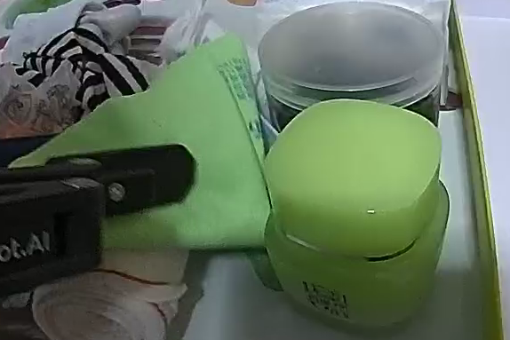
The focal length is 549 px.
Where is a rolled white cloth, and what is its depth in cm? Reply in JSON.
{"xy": [107, 317], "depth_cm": 15.8}
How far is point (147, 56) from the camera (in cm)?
32.3
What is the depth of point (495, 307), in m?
0.148
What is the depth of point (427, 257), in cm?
15.8
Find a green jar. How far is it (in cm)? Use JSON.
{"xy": [357, 220], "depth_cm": 13.8}
